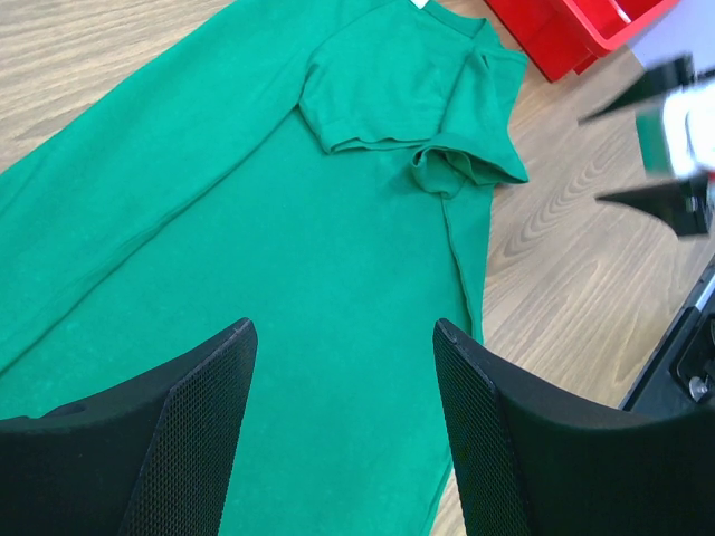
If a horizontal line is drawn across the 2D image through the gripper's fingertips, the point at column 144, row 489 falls below it.
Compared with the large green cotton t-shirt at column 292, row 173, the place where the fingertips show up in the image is lower.
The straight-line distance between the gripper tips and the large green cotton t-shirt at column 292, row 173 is 23.9 cm.
